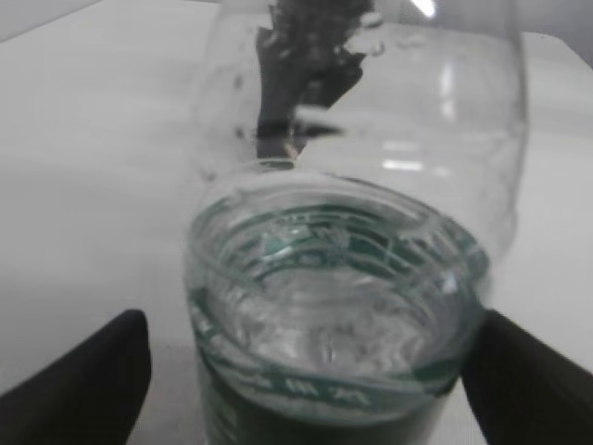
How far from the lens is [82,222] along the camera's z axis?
0.250 metres

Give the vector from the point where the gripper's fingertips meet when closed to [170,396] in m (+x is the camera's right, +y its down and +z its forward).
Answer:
(-0.050, 0.036, 0.053)

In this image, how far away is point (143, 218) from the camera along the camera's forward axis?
255 millimetres

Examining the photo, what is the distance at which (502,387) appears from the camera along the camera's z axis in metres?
0.098

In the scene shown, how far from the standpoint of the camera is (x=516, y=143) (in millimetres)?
345

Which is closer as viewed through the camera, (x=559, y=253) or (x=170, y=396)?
(x=170, y=396)

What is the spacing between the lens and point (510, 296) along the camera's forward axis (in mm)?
222

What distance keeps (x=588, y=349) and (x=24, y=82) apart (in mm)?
434

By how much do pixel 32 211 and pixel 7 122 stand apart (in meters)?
0.117

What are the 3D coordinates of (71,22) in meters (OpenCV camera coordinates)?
(-0.252, -0.207, 0.516)

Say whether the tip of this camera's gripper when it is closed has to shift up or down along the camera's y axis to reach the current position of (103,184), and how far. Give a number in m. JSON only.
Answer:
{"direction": "up", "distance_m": 0.050}

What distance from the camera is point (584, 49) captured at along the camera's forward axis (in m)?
0.564

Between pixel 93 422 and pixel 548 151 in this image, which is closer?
pixel 93 422

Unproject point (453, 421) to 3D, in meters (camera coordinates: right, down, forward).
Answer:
(0.058, 0.079, 0.170)

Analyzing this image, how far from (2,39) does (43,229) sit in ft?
1.115

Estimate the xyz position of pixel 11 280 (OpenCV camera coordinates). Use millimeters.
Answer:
(-133, 34, 214)

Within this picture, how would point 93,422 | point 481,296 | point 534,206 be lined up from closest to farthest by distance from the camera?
point 93,422, point 481,296, point 534,206

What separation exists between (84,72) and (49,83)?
1.33 inches

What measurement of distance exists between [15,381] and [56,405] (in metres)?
0.123

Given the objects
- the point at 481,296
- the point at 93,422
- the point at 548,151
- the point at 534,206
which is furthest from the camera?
the point at 548,151

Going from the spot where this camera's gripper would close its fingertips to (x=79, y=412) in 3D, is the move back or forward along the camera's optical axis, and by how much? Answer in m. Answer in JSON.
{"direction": "back", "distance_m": 0.036}

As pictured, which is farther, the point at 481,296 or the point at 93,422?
the point at 481,296

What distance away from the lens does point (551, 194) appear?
0.966 feet

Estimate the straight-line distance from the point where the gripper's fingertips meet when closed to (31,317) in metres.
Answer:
0.141

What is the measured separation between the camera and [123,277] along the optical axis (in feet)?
0.720

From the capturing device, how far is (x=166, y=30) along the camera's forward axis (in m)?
0.513

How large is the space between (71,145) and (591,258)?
32.5 cm
